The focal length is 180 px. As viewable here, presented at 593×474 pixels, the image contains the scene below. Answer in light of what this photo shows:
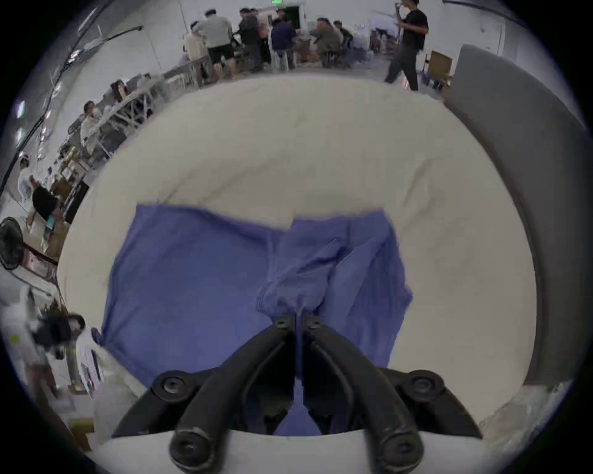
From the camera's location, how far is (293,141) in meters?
0.38

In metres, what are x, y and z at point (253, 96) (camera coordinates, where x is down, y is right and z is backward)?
(-0.588, -0.181, -0.562)

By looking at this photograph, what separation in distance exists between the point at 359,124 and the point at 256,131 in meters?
0.29

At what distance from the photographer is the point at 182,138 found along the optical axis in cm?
45.6

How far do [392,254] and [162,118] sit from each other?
3.893 ft

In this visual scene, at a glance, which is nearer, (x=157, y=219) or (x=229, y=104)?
(x=157, y=219)

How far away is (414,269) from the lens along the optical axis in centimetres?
23.2

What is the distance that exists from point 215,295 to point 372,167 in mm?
376

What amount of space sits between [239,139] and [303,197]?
267 mm

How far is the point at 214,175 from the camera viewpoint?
0.35 meters

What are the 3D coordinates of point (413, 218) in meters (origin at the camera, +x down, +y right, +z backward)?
(-0.035, 0.212, -0.272)

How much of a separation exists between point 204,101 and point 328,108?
63.2 cm

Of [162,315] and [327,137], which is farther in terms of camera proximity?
[327,137]

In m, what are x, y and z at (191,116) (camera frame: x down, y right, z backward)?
(-0.511, -0.443, -0.541)

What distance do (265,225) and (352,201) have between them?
0.505 ft

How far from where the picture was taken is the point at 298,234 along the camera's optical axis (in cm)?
25.3

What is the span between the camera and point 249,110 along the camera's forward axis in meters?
0.49

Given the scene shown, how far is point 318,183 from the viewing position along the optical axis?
31.4cm

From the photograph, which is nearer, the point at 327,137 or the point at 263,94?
the point at 327,137

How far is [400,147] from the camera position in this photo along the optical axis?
1.189 ft

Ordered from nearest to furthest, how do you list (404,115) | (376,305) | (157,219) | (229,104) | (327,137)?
(376,305) → (157,219) → (327,137) → (404,115) → (229,104)

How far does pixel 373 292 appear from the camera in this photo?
0.21 metres

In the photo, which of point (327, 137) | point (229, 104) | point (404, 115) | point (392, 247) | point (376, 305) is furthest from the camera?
point (229, 104)
